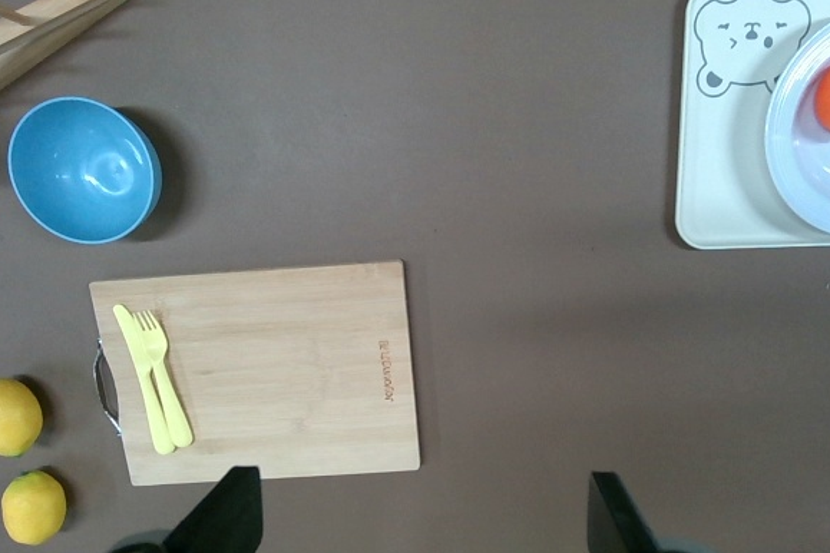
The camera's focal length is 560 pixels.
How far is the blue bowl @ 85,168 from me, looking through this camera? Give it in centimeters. 55.2
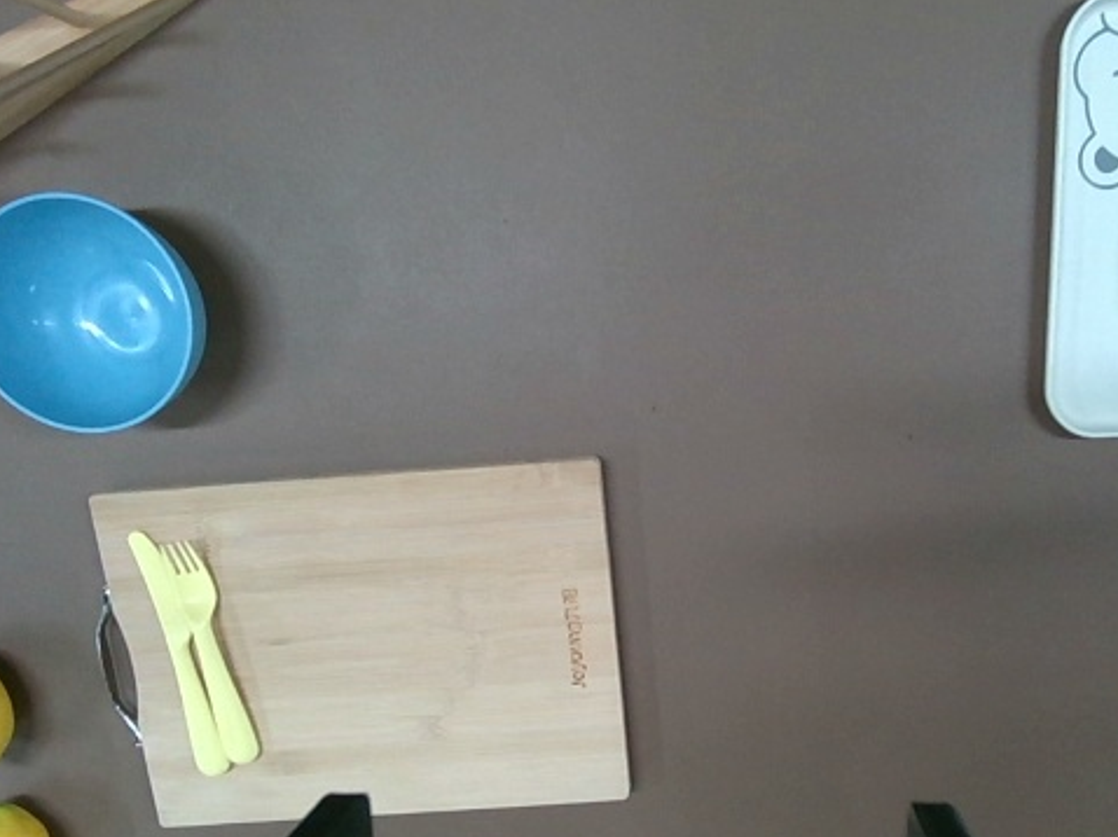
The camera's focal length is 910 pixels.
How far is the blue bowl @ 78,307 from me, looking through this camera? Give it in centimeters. 55.1
